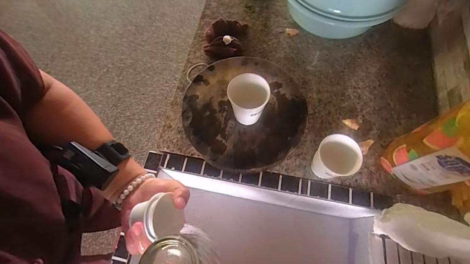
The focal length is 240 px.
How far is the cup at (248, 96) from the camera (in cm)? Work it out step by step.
Edge pixels: (248, 73), (248, 125)
Physical span ~ 10.0 cm
Span in the image = 125 - 73 = 52 px
Depth = focal length * physical span / span in the image = 240 * 10.0 / 52 = 46.2 cm
